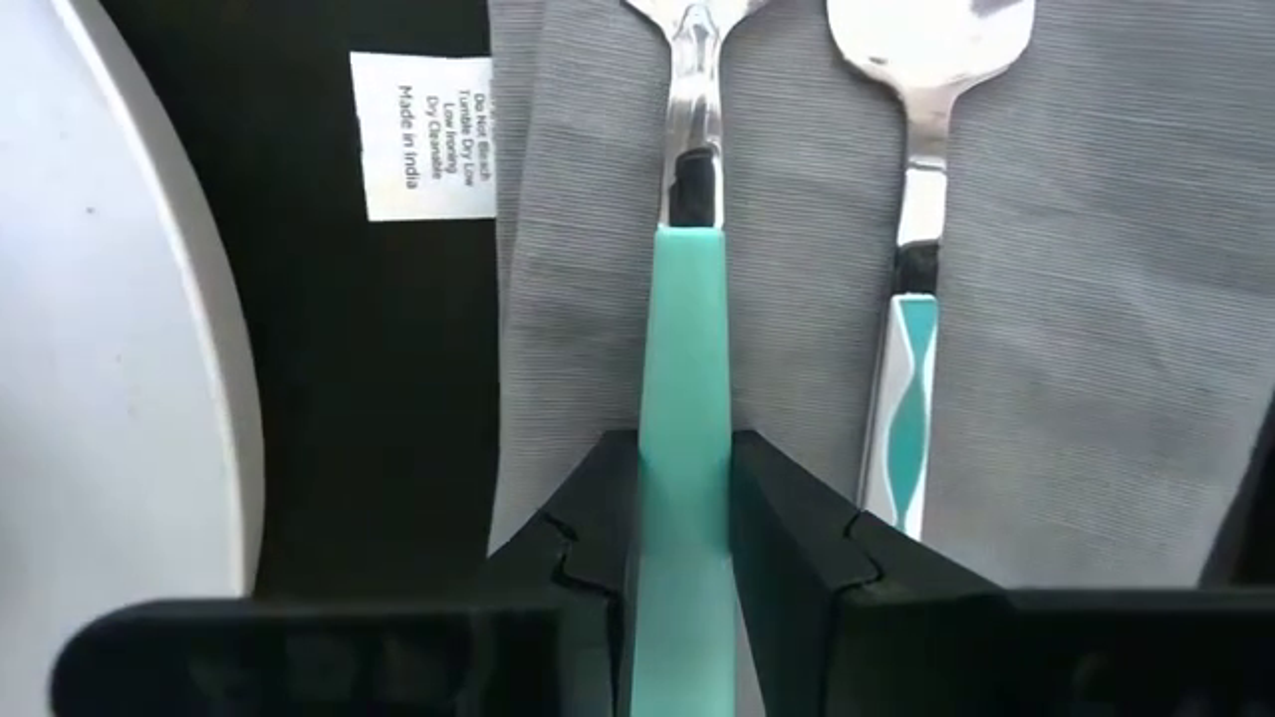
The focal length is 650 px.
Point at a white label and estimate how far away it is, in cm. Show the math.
Pixel: (417, 136)
Endpoints: (421, 56), (427, 219)
Span in the image = √((427 - 421)² + (219 - 56)²) = 163 px
Real span ≈ 2.5 cm
Depth = focal length × real span / span in the image = 650 × 2.5 / 163 = 10.0 cm
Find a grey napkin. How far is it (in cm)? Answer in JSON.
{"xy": [1116, 299], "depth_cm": 10.7}
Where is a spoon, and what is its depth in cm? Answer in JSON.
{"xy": [911, 259], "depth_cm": 10.1}
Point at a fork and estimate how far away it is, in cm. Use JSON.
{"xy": [684, 379], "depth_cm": 9.6}
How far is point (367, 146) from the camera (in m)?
0.105
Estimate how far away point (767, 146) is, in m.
0.099
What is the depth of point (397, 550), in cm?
12.4
